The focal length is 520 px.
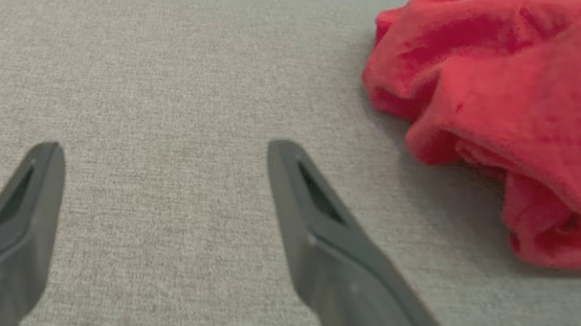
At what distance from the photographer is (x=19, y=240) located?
0.241 ft

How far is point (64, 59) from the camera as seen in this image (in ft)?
0.897

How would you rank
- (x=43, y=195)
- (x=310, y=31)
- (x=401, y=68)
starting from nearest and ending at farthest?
1. (x=43, y=195)
2. (x=401, y=68)
3. (x=310, y=31)

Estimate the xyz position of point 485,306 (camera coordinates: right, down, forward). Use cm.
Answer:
(7.0, 5.2, 21.9)

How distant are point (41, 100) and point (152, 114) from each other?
0.057 metres

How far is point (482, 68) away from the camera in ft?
0.723

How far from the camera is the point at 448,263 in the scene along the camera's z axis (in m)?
0.228

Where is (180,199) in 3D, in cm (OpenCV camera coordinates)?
(-4.6, 1.6, 21.9)

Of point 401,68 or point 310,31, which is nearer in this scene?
point 401,68

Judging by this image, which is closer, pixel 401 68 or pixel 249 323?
pixel 249 323

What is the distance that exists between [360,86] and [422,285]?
0.418 feet

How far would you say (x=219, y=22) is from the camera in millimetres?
344

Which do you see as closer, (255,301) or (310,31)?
(255,301)

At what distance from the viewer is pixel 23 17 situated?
11.96 inches

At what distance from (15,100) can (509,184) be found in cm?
22.1

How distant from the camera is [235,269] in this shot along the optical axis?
20.3 centimetres

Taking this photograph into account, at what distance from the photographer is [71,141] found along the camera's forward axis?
227 millimetres

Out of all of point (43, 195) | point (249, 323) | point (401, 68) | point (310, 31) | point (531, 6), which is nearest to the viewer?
point (43, 195)

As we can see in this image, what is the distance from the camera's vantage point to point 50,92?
249 mm

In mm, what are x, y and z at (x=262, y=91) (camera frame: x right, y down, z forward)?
(-15, -38, 284)

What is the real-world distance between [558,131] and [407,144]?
0.067 m

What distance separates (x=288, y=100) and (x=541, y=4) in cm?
12.2

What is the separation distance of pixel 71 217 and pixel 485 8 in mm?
188
